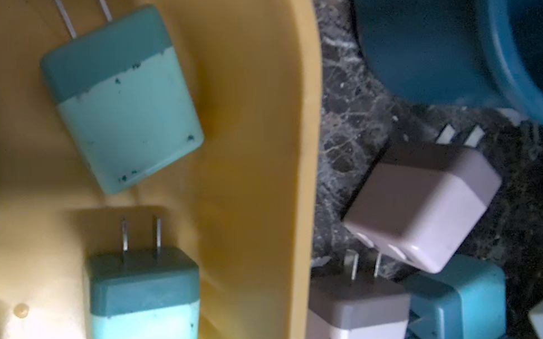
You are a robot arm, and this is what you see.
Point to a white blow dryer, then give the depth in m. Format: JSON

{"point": null, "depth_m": null}

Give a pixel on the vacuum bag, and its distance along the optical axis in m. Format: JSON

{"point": null, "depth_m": null}

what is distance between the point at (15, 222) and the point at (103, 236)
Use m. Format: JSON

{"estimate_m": 0.033}

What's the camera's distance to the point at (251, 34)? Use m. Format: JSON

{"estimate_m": 0.114}

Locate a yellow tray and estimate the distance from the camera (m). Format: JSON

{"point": [250, 65], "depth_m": 0.118}

